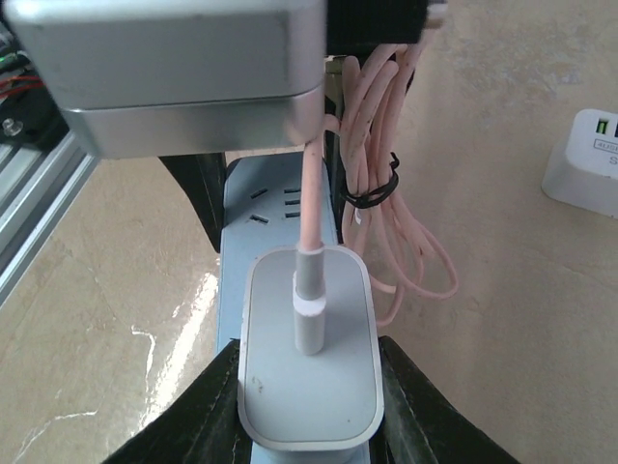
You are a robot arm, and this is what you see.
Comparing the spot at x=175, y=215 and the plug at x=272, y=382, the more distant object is the spot at x=175, y=215.
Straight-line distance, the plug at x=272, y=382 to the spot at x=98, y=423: 17.3 cm.
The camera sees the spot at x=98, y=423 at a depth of 19.8 cm.
